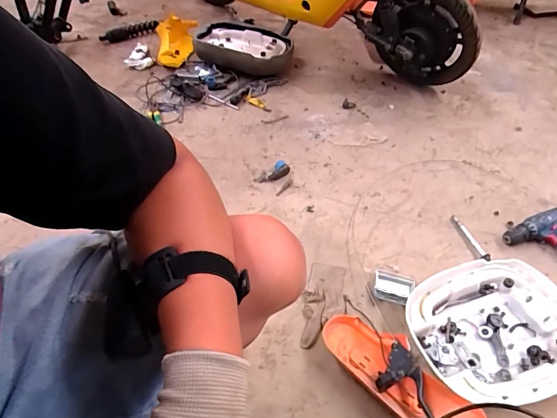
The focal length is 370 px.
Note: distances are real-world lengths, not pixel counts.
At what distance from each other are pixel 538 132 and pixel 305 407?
1258mm

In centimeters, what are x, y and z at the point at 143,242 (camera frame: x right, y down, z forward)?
(-10.9, 2.7, 30.0)

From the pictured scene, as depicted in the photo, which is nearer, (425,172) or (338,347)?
(338,347)

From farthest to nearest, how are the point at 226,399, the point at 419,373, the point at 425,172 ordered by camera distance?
the point at 425,172 > the point at 419,373 > the point at 226,399

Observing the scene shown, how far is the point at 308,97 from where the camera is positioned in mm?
1401

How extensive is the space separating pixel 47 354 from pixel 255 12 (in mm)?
1859

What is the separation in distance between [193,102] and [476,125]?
1018mm

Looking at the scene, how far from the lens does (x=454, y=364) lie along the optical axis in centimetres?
72.0

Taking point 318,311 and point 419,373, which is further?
point 318,311

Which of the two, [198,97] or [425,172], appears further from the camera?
[198,97]

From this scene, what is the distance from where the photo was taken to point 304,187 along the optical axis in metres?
1.062

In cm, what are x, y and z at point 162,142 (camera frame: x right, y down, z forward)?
(-10.3, -5.9, 33.0)

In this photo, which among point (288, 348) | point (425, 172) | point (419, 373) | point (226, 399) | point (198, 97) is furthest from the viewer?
point (198, 97)

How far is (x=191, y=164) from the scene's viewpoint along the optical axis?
0.354 m

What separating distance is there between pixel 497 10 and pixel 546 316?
6.982ft

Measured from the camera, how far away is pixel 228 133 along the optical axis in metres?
1.233

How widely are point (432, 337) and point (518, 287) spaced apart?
0.262 meters

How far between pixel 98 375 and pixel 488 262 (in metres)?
0.847

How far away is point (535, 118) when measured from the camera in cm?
139.6

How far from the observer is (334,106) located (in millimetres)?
1354

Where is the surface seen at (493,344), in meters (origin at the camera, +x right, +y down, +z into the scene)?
(0.436, 0.276, 0.757)

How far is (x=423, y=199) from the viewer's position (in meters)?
1.066

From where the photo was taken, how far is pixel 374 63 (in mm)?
1617
